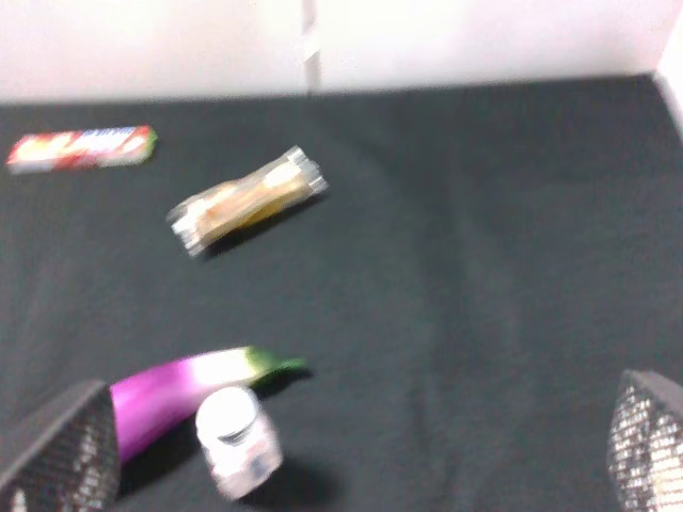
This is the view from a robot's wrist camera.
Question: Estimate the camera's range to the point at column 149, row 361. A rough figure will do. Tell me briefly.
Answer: 19 in from the camera.

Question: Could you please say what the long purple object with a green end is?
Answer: It is an eggplant.

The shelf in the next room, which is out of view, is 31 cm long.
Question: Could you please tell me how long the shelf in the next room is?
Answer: The shelf in the next room is 31 cm long.

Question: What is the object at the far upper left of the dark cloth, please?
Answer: A red wrapped packet

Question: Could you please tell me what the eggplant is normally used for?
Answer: It is normally cooked and eaten as food.

